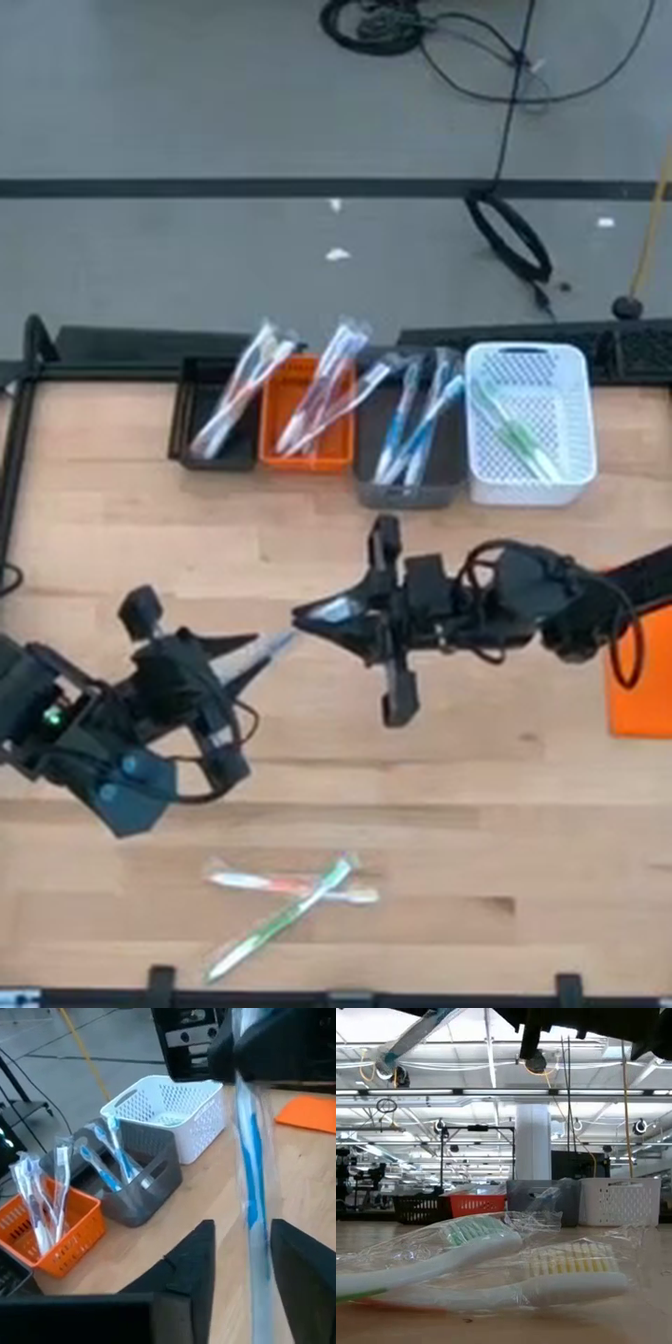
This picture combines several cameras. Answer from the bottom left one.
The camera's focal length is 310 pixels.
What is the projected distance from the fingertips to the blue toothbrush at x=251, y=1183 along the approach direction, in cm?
0.9 centimeters along the approach axis.
